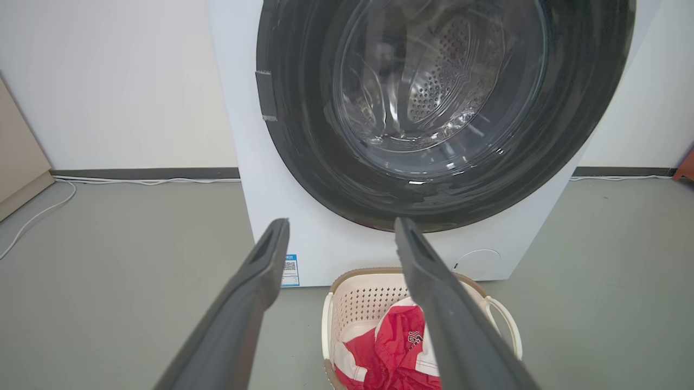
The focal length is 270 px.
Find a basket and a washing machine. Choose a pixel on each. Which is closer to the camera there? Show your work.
Basket: at (367, 288), depth ≈ 54.6 cm
Washing machine: at (415, 106), depth ≈ 42.1 cm
Comparison: 42.1 < 54.6
Closer to the camera: washing machine
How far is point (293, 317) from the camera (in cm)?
59.9
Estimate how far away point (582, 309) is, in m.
0.62
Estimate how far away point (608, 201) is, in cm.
101.8
